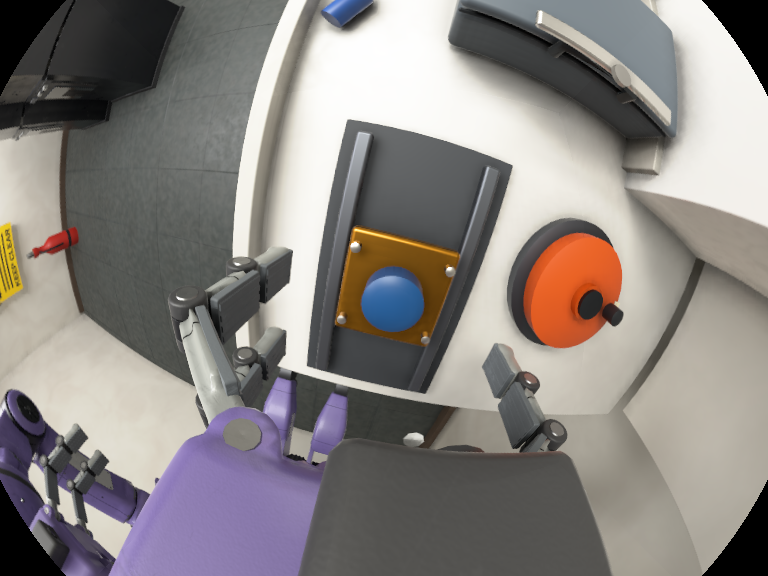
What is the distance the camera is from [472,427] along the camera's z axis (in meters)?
1.176

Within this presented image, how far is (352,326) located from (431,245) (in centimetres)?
10.1

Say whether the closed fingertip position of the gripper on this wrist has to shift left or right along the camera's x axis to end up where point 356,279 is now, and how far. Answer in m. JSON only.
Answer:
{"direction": "left", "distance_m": 0.027}

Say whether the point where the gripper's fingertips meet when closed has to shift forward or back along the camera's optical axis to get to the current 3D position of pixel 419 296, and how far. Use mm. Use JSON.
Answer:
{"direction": "forward", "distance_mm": 39}

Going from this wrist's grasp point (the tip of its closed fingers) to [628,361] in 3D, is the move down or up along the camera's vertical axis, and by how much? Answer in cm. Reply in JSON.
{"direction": "down", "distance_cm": 9.1}

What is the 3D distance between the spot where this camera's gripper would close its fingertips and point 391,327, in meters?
0.048

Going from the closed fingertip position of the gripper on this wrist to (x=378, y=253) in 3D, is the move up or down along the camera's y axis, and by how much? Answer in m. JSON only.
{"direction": "up", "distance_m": 0.055}

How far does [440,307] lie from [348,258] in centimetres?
8.8

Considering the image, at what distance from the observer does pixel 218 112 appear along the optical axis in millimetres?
921

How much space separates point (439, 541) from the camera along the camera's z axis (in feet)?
0.043

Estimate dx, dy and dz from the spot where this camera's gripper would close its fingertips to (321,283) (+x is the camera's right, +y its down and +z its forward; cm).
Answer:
(-6.6, -3.2, 9.7)

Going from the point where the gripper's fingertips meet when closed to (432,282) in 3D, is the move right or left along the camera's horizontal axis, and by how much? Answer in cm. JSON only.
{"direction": "right", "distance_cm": 3.6}

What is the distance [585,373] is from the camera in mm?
281

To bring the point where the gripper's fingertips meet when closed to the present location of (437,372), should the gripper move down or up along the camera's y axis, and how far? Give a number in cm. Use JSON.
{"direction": "down", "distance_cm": 7.2}

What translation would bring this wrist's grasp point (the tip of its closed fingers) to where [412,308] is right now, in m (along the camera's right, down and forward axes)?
(0.017, -0.012, 0.040)

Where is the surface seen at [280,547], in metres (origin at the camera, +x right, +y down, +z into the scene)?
(-0.014, 0.036, 0.021)

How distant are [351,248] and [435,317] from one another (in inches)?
3.70

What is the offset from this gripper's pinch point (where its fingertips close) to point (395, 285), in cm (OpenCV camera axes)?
(0.4, -2.9, 3.4)

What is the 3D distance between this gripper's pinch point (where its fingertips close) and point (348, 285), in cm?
7.9

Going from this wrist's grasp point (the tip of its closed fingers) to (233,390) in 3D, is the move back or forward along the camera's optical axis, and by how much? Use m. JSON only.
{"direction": "back", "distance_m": 0.101}
